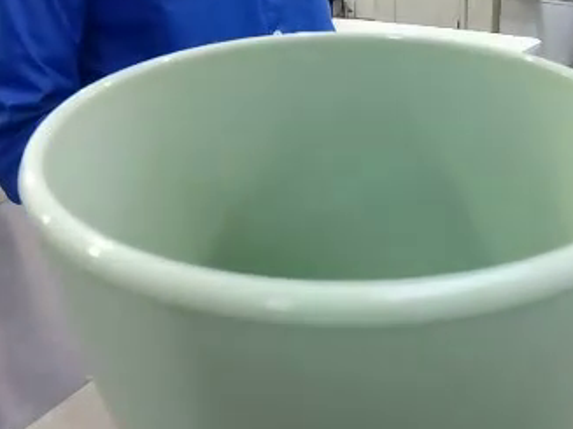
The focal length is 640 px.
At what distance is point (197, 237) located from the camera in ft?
0.35

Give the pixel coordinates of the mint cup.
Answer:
[344, 310]

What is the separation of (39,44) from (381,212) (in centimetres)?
48.5

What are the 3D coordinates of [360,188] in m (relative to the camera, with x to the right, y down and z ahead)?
(0.014, -0.005, 0.117)

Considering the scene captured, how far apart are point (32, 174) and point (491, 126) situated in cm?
7.3

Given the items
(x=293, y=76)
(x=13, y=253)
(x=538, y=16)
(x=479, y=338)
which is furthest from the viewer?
(x=538, y=16)

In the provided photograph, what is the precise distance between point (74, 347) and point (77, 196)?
2018mm

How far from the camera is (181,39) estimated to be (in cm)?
56.1

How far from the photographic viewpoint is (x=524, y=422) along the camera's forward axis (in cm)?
6.0

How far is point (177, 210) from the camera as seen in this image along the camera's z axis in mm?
104

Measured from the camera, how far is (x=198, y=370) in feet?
0.18

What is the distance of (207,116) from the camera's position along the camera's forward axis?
103 mm

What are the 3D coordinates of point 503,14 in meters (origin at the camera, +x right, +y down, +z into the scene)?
(1.388, -1.304, 3.814)

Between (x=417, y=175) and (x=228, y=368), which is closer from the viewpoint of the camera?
(x=228, y=368)

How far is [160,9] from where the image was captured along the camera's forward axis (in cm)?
54.6

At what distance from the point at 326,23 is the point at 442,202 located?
62.0 centimetres

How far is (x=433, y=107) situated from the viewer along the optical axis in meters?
0.11

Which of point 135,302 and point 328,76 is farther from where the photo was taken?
point 328,76
